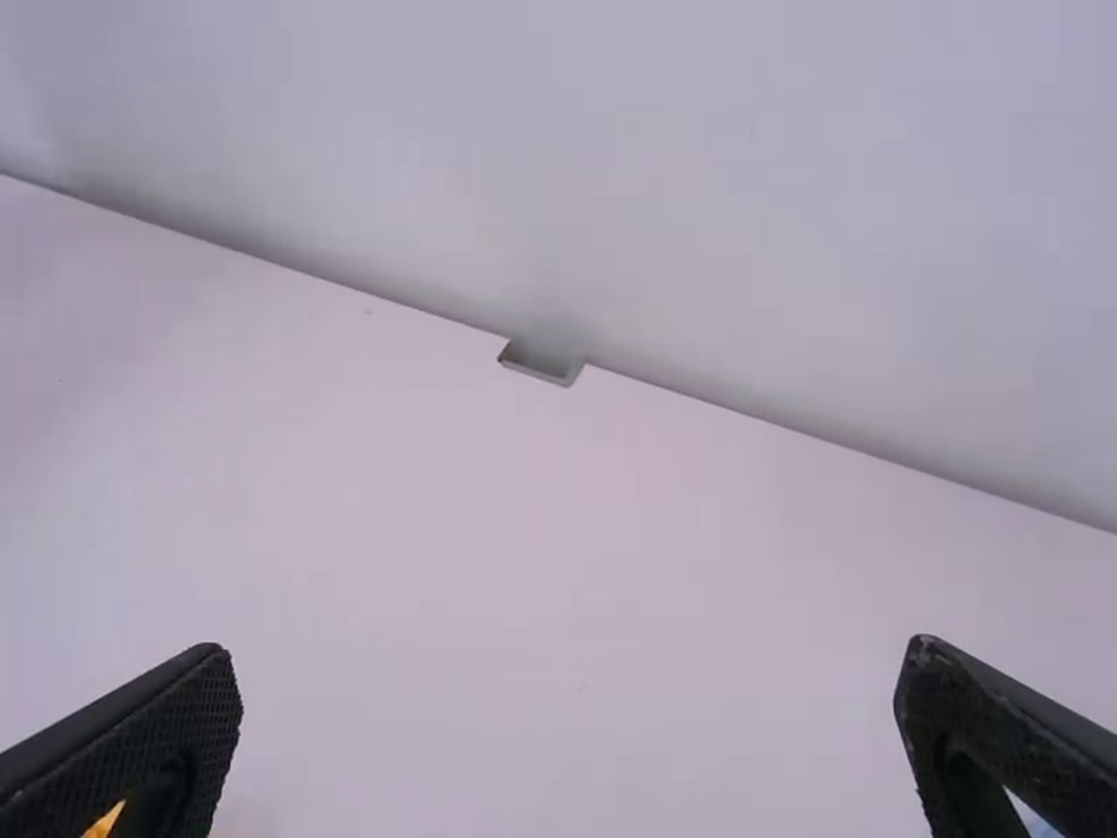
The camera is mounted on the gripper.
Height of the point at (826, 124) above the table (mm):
210
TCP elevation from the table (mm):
284
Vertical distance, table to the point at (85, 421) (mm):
0
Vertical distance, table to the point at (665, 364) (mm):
0
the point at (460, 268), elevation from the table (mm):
36
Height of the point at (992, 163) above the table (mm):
209
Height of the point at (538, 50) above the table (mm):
217
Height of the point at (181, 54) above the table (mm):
159
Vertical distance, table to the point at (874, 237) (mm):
152
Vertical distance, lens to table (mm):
378
